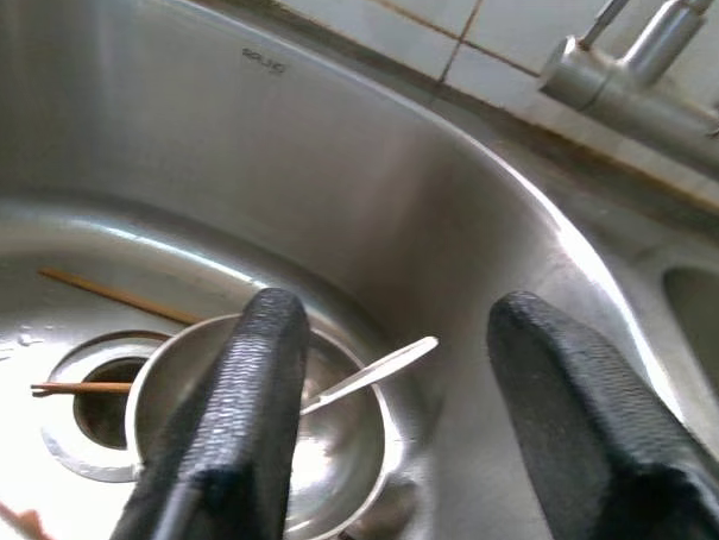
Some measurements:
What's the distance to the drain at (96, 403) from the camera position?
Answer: about 0.315 m
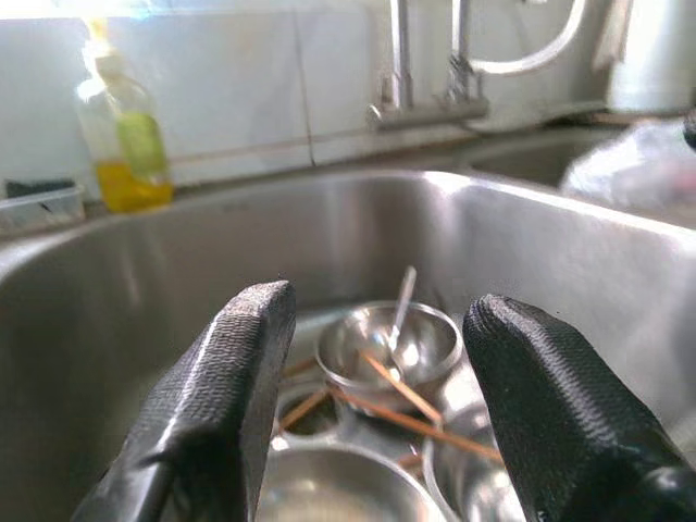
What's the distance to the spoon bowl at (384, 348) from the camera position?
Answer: about 0.496 m
